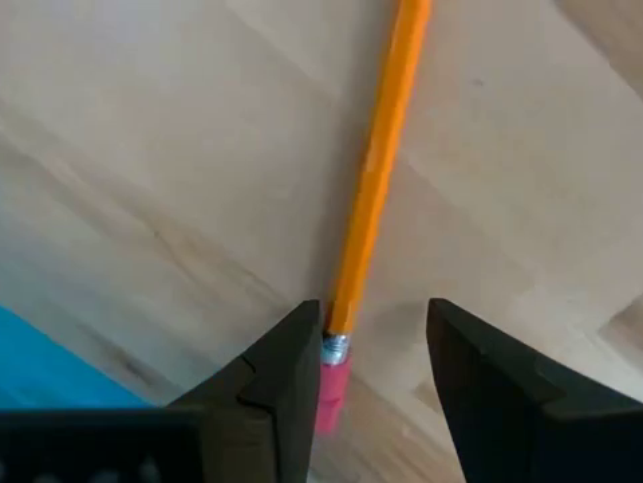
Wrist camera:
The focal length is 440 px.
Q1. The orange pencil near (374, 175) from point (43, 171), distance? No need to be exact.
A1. Close to 3 inches.

